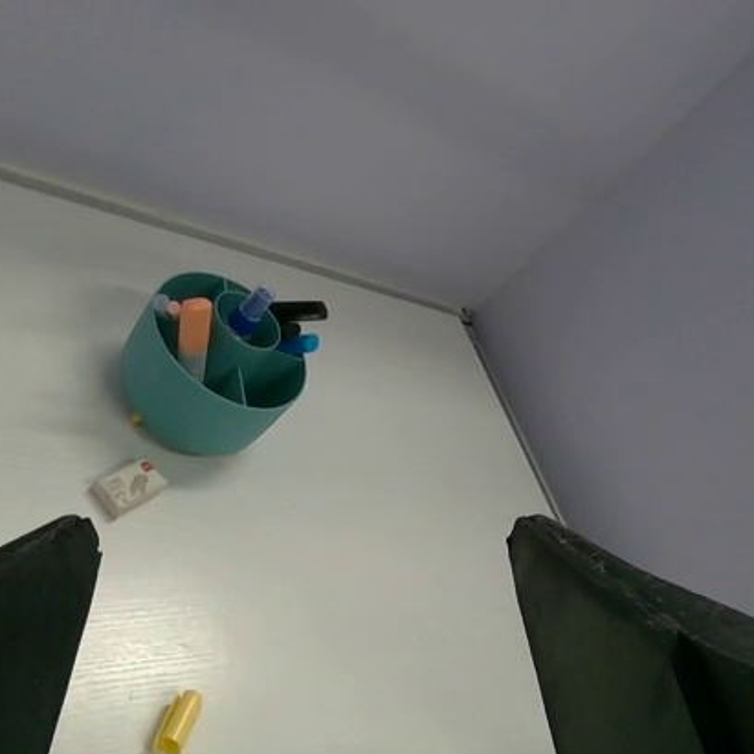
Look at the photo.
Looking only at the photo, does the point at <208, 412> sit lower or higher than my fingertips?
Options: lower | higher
higher
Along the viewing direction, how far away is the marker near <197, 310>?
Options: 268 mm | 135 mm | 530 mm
530 mm
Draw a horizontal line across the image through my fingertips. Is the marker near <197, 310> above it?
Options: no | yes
yes
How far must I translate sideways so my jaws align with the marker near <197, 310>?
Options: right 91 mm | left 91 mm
left 91 mm
